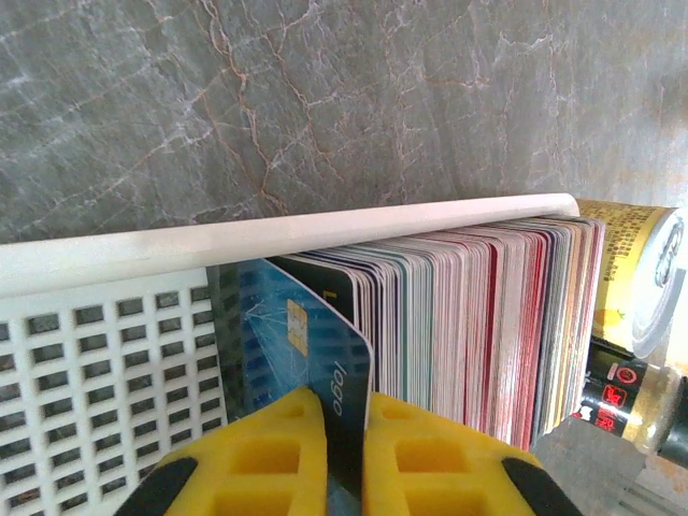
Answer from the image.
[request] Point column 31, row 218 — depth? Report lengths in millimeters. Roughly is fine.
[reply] 96
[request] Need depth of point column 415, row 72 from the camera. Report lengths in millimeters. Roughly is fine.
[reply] 158
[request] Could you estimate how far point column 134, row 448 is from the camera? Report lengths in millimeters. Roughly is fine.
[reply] 119
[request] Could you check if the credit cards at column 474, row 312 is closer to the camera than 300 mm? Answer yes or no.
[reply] Yes.
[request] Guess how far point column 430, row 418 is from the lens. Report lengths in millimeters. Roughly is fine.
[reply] 76
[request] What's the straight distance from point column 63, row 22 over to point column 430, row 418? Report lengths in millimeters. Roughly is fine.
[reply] 114
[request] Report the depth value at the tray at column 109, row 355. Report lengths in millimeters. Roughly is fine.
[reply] 110
